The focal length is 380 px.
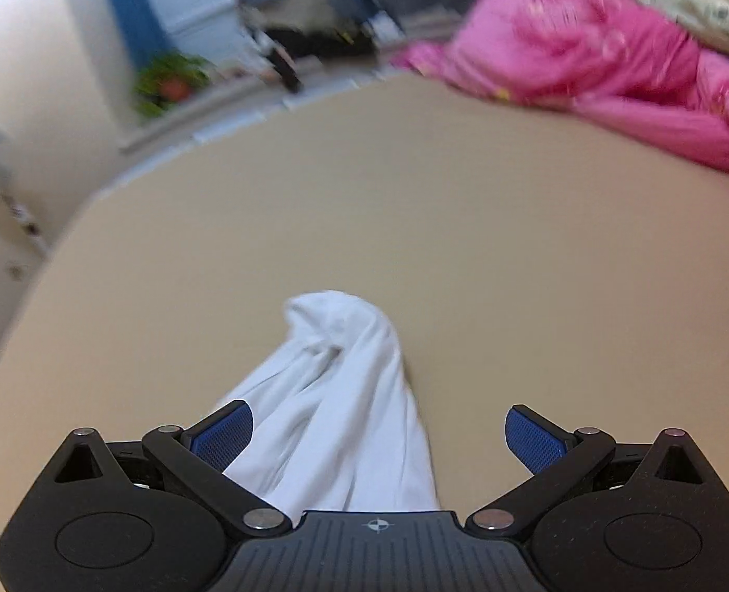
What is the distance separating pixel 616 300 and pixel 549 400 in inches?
5.54

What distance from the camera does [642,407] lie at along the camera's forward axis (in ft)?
0.859

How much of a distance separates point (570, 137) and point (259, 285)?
23.29 inches

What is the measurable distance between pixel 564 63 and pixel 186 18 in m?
2.521

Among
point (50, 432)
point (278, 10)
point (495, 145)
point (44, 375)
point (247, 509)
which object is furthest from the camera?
point (278, 10)

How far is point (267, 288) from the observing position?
0.473 m

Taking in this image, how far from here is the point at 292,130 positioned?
3.022ft

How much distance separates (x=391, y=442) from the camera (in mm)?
287

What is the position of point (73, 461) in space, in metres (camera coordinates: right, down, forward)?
(-0.067, 0.036, 0.067)

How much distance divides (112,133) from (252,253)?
6.079 feet

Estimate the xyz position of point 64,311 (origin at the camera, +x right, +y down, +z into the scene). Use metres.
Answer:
(-0.543, 0.021, 0.577)

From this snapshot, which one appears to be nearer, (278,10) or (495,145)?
(495,145)

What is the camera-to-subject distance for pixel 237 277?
1.647 feet

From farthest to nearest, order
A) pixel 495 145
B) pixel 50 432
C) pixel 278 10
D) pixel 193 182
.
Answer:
1. pixel 278 10
2. pixel 193 182
3. pixel 495 145
4. pixel 50 432

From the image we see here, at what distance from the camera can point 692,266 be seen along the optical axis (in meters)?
0.352

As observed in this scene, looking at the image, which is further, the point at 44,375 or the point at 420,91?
the point at 420,91

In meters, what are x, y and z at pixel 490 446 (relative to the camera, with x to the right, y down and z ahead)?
(0.094, 0.112, 0.278)

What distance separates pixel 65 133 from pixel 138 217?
1.568 meters

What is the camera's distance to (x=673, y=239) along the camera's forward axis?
15.33 inches

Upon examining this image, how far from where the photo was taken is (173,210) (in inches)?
28.96

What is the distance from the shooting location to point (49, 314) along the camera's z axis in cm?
59.1

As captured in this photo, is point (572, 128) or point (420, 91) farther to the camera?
point (420, 91)

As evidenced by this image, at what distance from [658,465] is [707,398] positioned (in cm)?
30.2
